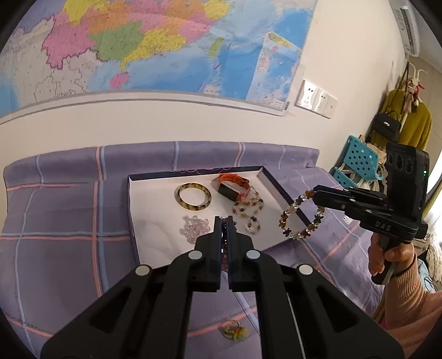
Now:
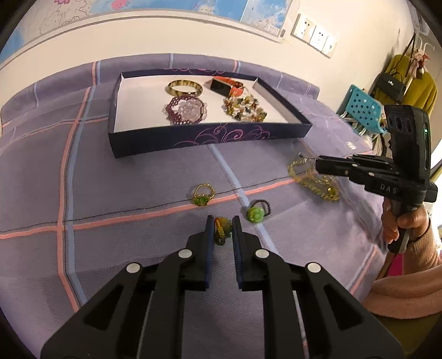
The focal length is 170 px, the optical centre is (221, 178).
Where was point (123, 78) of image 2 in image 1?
[131, 181]
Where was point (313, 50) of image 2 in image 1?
[315, 115]
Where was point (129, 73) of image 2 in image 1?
[136, 175]
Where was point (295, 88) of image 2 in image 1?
[296, 159]
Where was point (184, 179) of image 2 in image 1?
[206, 307]
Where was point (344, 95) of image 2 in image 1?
[342, 147]
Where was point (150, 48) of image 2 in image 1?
[155, 136]
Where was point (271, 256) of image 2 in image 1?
on the gripper
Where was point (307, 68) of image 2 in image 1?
[308, 135]
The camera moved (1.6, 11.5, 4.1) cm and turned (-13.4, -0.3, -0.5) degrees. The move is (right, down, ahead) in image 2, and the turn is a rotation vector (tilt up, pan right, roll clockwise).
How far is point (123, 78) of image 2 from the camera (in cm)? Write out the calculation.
Match in image 1: (131, 181)
Lens distortion: too large to triangulate
Depth: about 22.2 cm
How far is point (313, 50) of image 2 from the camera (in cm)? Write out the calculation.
Match in image 1: (315, 115)
Lens distortion: too large to triangulate
Depth: about 39.9 cm
